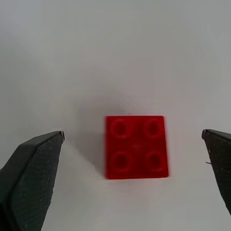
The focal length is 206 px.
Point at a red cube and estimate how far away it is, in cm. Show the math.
Location: (137, 147)
Edge pixels: (136, 115), (136, 178)
Size in pixels = 178 − 115 = 63 px
Physical size ≈ 3.2 cm
Depth = focal length × physical size ÷ size in pixels = 206 × 3.2 ÷ 63 = 10.5 cm
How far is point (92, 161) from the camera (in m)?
0.121
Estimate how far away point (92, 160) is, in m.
0.121
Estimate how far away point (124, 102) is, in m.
0.142
